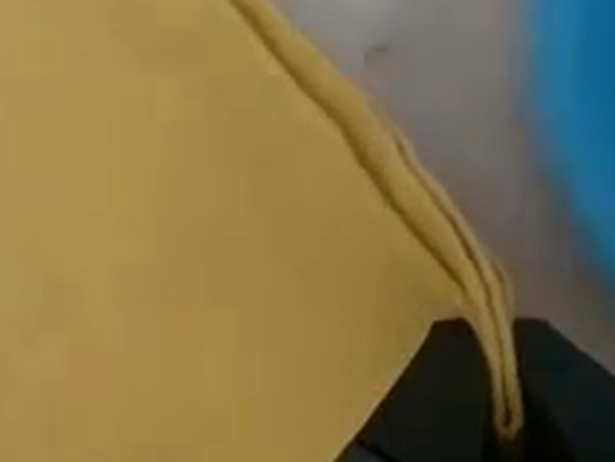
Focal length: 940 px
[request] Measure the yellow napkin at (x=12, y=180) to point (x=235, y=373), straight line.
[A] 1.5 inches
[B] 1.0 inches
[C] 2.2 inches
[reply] [C]
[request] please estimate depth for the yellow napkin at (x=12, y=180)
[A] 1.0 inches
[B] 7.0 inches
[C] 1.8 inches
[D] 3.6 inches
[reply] [B]
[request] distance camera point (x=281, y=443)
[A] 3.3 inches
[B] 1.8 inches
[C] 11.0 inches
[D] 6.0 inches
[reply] [D]
